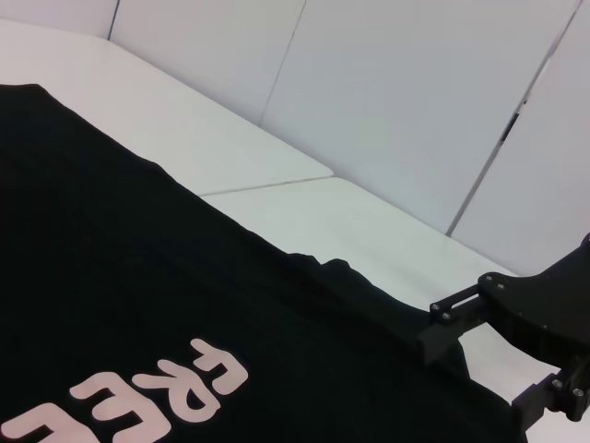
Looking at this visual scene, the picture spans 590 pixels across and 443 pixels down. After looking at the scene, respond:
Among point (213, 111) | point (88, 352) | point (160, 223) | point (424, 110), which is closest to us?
point (88, 352)

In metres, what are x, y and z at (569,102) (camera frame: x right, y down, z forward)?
(0.364, -0.159, 0.737)

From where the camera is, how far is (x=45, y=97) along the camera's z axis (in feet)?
2.166

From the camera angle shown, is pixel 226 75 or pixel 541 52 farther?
pixel 226 75

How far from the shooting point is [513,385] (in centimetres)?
49.8

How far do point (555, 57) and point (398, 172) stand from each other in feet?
0.861

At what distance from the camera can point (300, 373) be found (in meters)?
0.390

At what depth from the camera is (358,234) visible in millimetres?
697

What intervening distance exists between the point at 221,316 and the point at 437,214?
0.528m

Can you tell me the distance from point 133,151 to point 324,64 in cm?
40.0

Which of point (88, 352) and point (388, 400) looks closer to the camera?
point (88, 352)

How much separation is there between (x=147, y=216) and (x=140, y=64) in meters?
0.624

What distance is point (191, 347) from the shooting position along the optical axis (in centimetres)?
37.0

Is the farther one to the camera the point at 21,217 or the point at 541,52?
the point at 541,52

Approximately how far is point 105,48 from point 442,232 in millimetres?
688

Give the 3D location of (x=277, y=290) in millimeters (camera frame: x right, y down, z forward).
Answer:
(-10, 55, 474)

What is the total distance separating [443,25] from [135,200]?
0.534m

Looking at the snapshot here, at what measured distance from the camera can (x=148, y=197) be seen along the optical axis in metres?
0.539

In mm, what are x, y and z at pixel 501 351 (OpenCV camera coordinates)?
(206, 123, 551)

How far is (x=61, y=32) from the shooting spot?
100.6 cm

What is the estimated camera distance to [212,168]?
0.700 meters

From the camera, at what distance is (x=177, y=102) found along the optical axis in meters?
0.904

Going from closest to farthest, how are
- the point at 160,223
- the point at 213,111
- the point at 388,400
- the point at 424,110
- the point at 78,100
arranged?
1. the point at 388,400
2. the point at 160,223
3. the point at 78,100
4. the point at 424,110
5. the point at 213,111
